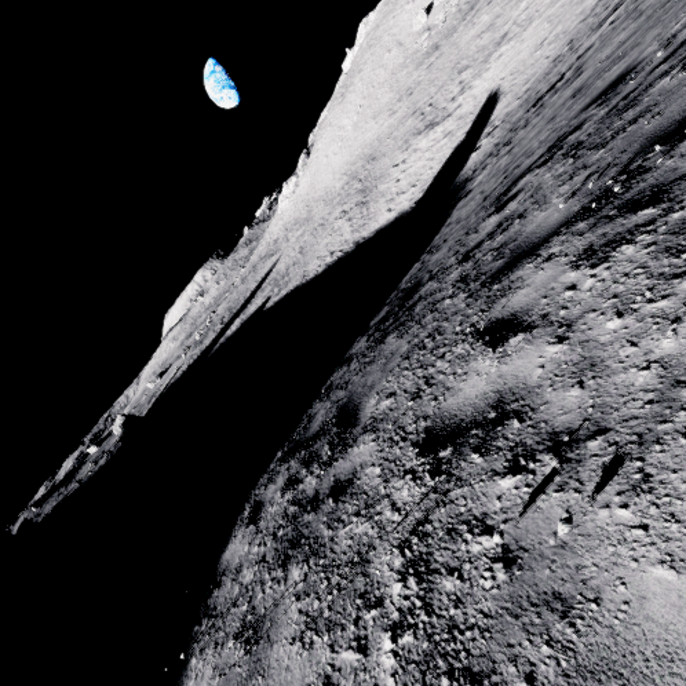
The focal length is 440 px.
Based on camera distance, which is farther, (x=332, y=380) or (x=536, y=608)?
(x=332, y=380)

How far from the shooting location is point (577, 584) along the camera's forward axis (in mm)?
1611

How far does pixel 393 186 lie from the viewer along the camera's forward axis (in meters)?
39.2

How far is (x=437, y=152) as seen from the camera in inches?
1347

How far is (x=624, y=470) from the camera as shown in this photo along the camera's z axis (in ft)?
5.89

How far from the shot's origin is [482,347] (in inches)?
142

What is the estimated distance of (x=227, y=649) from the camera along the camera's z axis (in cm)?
324

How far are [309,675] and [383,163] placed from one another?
4752 centimetres

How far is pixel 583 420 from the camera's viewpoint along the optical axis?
217 centimetres

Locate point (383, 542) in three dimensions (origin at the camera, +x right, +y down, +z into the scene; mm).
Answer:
(273, 1333, 2853)

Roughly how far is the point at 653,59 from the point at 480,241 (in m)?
2.72

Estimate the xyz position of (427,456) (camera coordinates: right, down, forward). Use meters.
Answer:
(0.61, 0.83, 3.15)

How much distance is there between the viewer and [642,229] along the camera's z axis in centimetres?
292

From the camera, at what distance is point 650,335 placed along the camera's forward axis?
221 cm

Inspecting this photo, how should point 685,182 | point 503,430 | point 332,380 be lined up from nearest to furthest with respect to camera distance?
1. point 503,430
2. point 685,182
3. point 332,380

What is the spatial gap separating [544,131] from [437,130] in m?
30.3

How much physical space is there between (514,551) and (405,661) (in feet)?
2.46

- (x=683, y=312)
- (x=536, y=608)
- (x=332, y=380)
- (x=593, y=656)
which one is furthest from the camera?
(x=332, y=380)

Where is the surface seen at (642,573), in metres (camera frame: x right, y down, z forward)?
(1.01, 0.78, 1.46)

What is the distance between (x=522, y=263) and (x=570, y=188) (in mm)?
1165

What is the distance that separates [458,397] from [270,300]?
53.2 meters

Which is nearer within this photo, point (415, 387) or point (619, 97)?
point (415, 387)
